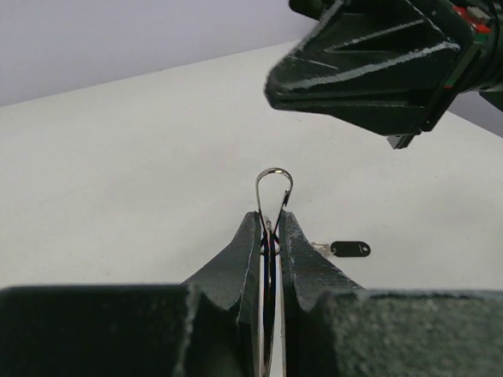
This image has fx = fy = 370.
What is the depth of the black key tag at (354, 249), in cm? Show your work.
Actual size: about 4.7 cm
Opposite edges: (331, 249), (370, 249)
Apparent size = 370 - 331 = 39 px
Depth = focal length * actual size / apparent size = 370 * 4.7 / 39 = 44.6 cm
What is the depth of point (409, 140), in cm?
20.9
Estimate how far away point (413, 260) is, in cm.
43.6
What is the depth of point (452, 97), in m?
0.180
